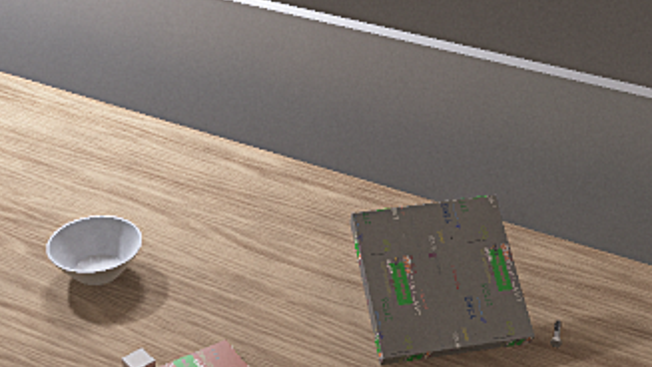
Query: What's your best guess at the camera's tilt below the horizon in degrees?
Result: 33 degrees
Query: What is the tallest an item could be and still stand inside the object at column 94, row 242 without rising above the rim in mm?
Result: 32 mm
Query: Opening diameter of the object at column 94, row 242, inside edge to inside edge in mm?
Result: 91 mm
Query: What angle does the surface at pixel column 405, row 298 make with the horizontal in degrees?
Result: 31 degrees
